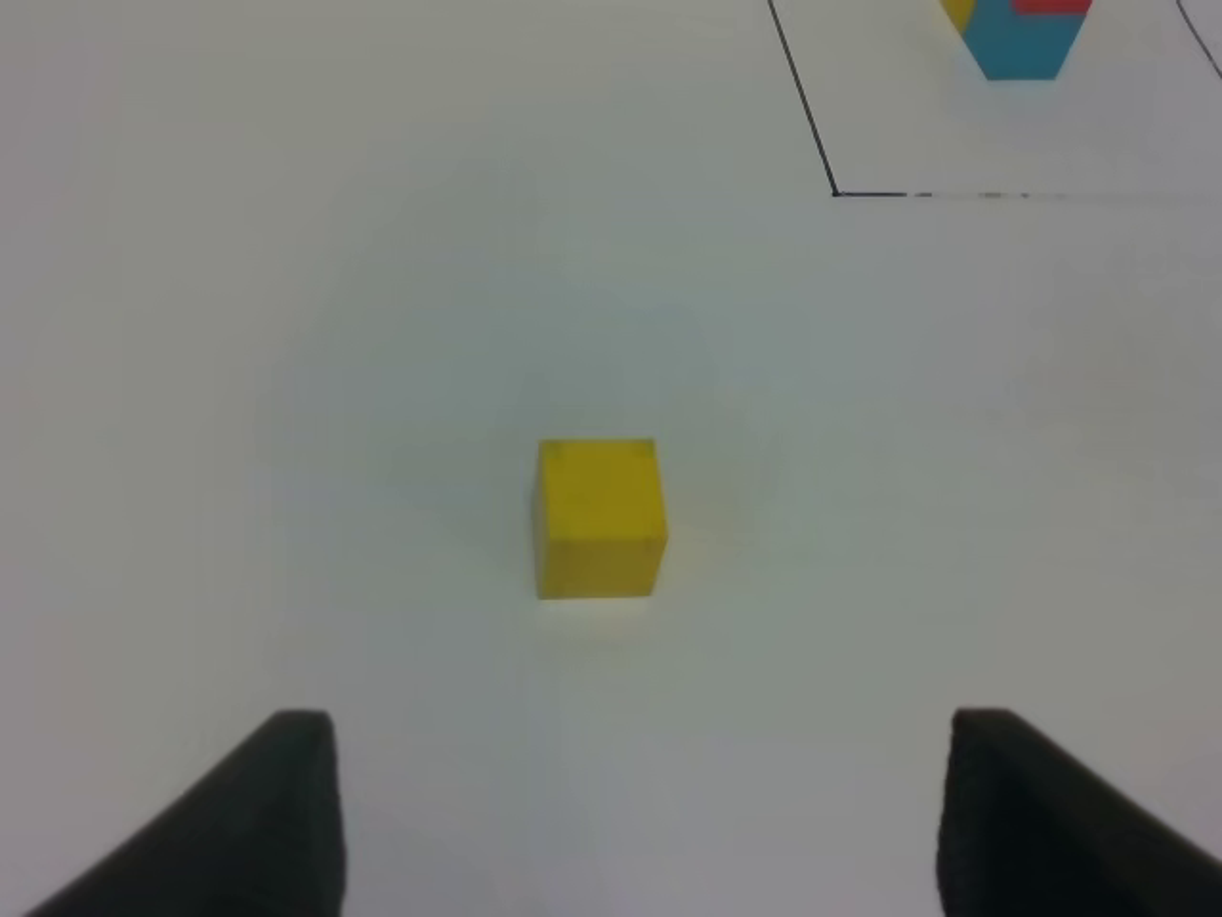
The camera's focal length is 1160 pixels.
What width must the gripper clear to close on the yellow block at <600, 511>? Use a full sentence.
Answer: The yellow block at <600, 511> has a width of 4.2 cm.
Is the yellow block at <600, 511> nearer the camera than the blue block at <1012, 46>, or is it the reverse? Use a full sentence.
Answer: Comparing how far the yellow block at <600, 511> and the blue block at <1012, 46> are from the camera, the nearer is the yellow block.
